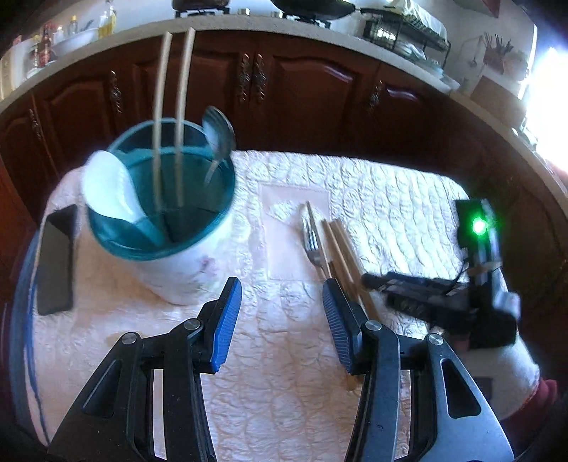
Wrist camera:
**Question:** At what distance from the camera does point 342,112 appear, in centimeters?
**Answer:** ~65 cm

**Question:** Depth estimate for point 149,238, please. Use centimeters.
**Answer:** ~17 cm

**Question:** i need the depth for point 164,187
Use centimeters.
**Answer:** ~18 cm

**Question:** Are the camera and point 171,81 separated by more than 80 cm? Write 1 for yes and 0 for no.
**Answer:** 0

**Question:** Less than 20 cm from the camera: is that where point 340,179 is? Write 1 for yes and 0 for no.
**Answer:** 0

